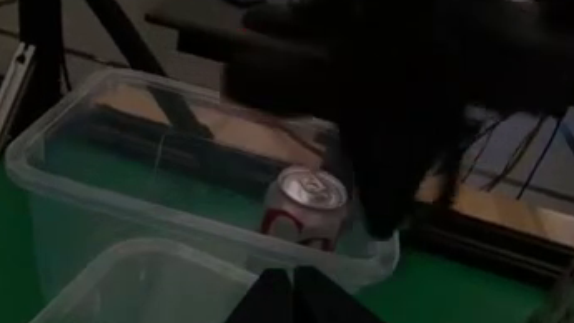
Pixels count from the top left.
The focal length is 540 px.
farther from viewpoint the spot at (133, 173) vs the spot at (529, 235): The spot at (529, 235)
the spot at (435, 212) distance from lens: 66.1 cm
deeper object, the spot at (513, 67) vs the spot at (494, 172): The spot at (494, 172)
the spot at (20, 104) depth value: 58.8 cm
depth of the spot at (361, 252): 38.3 cm
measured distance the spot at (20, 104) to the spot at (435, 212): 49.5 cm
